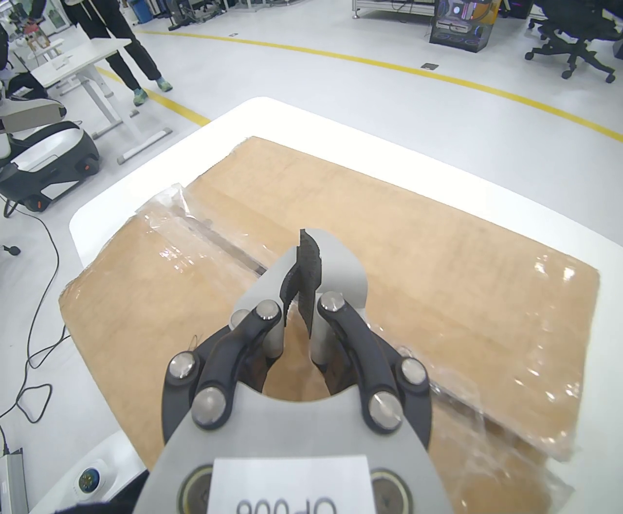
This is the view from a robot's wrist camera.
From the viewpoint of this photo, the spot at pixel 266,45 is 8 ft away.
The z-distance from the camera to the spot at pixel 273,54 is 8 ft.
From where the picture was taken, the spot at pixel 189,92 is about 7 ft away.
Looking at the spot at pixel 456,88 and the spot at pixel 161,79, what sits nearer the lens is the spot at pixel 456,88.
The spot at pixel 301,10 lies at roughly 10 ft from the camera.
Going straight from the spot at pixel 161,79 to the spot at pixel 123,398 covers 10 ft.
